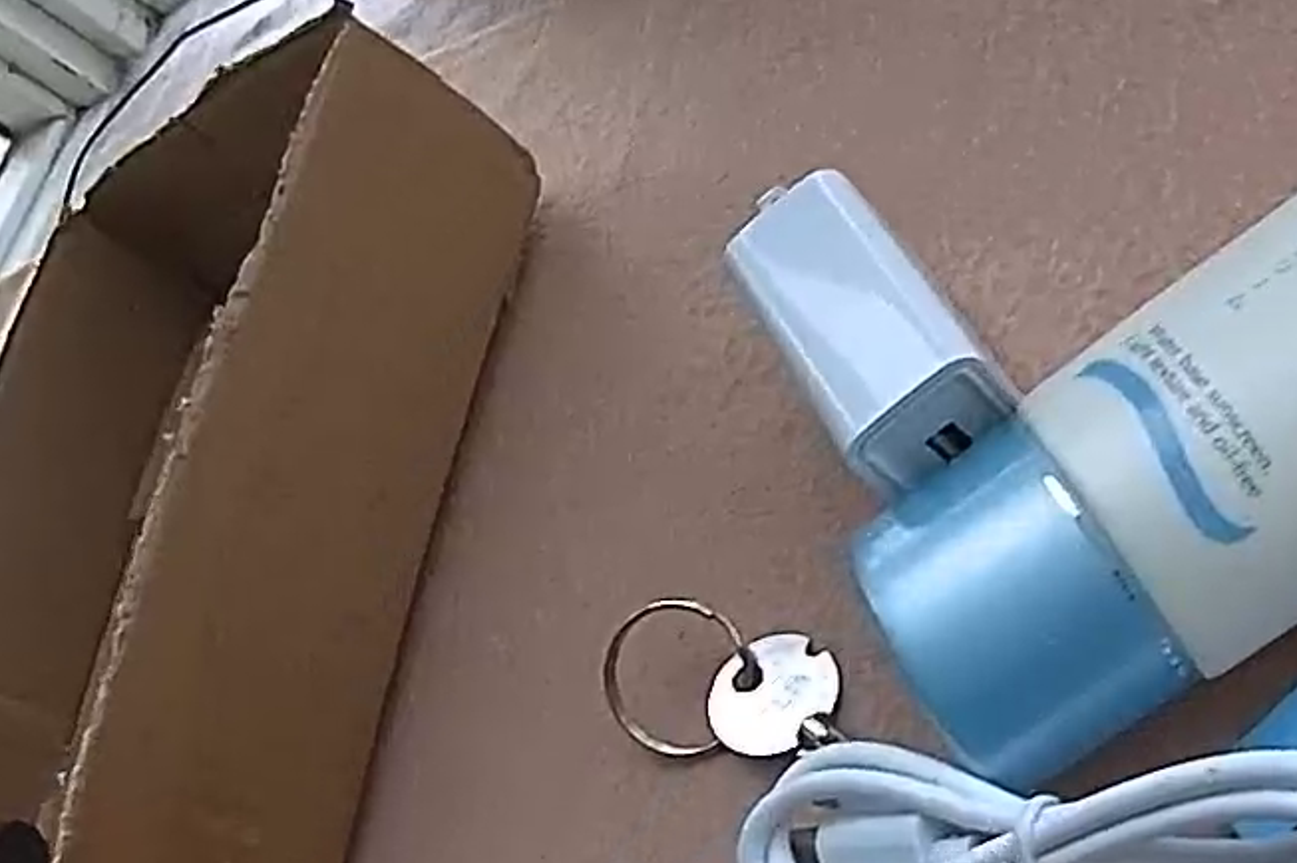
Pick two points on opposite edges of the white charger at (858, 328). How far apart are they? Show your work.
Real size ≈ 2.2 cm
Endpoints: (792, 373), (930, 281)
Size in pixels = √((930 − 792)² + (373 − 281)²) = 166 px
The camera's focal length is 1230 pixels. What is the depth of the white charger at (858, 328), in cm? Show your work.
Depth = focal length × real size / size in pixels = 1230 × 2.2 / 166 = 16.3 cm
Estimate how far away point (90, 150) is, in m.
0.572
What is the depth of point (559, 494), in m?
0.234
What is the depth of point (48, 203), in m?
0.576
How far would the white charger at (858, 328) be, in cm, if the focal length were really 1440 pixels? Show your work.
Depth = focal length × real size / size in pixels = 1440 × 2.2 / 166 = 19.1 cm
